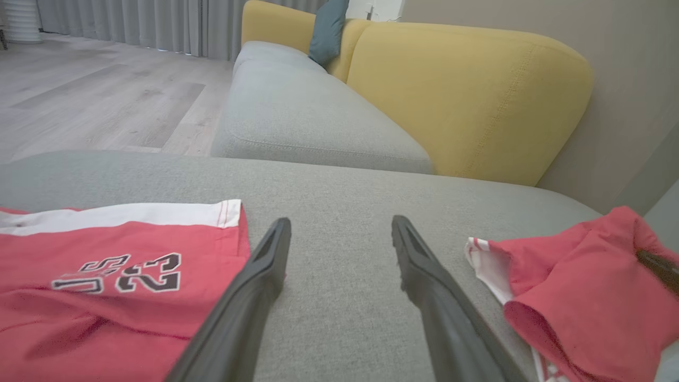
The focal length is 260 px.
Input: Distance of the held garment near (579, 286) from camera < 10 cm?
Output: No
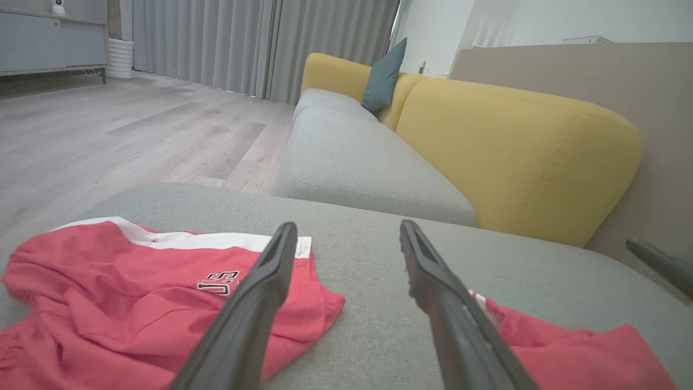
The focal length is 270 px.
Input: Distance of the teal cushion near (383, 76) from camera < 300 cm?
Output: Yes
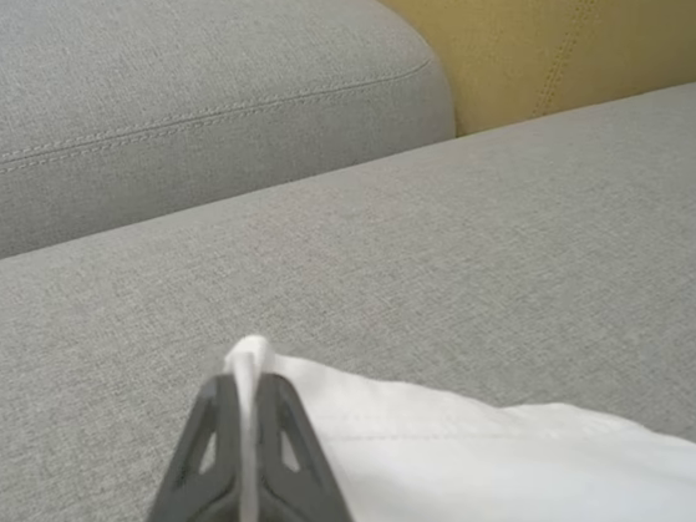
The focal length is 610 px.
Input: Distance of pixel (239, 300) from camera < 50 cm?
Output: Yes
